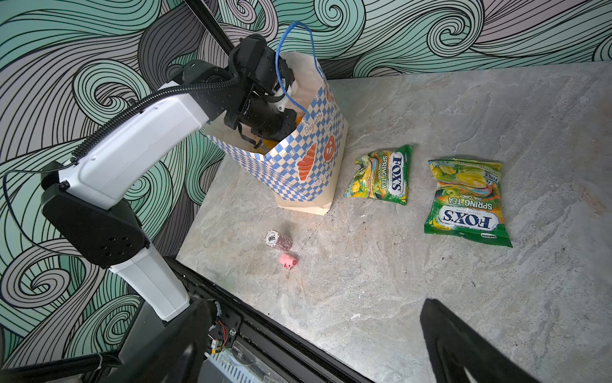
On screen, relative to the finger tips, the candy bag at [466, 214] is higher.
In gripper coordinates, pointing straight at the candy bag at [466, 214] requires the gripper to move down.
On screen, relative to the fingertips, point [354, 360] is lower.
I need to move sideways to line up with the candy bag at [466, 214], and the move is 291 mm to the right.
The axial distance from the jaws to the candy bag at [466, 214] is 280 mm.
